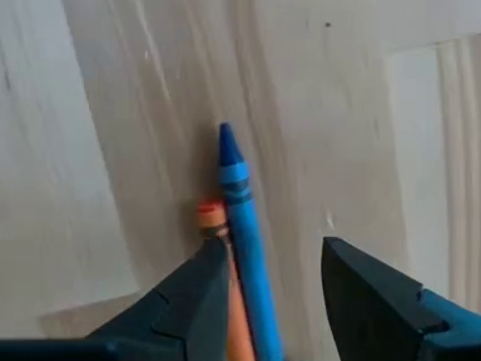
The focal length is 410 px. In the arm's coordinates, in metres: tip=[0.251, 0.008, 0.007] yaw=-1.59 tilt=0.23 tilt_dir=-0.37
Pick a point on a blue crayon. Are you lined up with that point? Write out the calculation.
Blue crayon: at (246, 266)
Going straight down, the gripper lands at: (271, 233)
Error right in the image ≈ -0.009 m
Error up in the image ≈ -0.007 m
Image right, in the arm's axes = (cos(yaw), sin(yaw)) = (cos(-1.59), sin(-1.59)) = (-0.019, -1.000)
Image up, in the arm's axes = (-sin(yaw), cos(yaw)) = (1.000, -0.019)
Move = error right · image right + error up · image up = -0.009 · (-0.019, -1.000) + (-0.007) · (1.000, -0.019) = (-0.007, 0.009) m
Goal = tip + move = (0.251, 0.008) + (-0.007, 0.009) = (0.244, 0.017) m
Length of the move = √((-0.007)² + 0.009²) = 0.011 m
Lined up (within 0.02 m)? 0.011 < 0.02, so yes
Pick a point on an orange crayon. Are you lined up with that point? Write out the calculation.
Orange crayon: at (241, 349)
Going straight down, the gripper lands at: (271, 233)
Error right in the image ≈ -0.010 m
Error up in the image ≈ -0.035 m
Image right, in the arm's axes = (cos(yaw), sin(yaw)) = (cos(-1.59), sin(-1.59)) = (-0.019, -1.000)
Image up, in the arm's axes = (-sin(yaw), cos(yaw)) = (1.000, -0.019)
Move = error right · image right + error up · image up = -0.010 · (-0.019, -1.000) + (-0.035) · (1.000, -0.019) = (-0.035, 0.011) m
Goal = tip + move = (0.251, 0.008) + (-0.035, 0.011) = (0.216, 0.019) m
Length of the move = √((-0.035)² + 0.011²) = 0.037 m
Lined up (within 0.02 m)? 0.037 ≥ 0.02, so no
